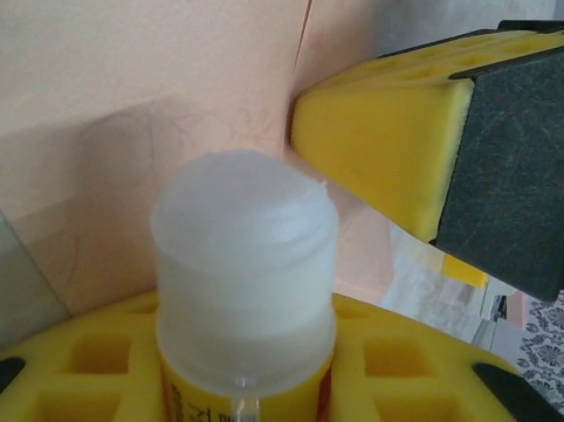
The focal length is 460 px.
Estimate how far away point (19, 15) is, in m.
0.060
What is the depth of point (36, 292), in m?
0.071
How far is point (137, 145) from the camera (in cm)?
7.9
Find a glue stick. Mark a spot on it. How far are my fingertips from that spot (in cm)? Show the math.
Where the fingertips would meet: pixel (247, 313), depth ≈ 9.4 cm
Glue stick: pixel (242, 247), depth ≈ 4.8 cm
Ahead = object depth − fingertip depth = 4.8 − 9.4 = -4.6 cm
Right of the fingertips ≈ -0.1 cm
Down from the fingertips ≈ -2.4 cm
Total distance = √(ahead² + right² + down²) = √((-4.6)² + (-0.1)² + (-2.4)²) = 5.2 cm
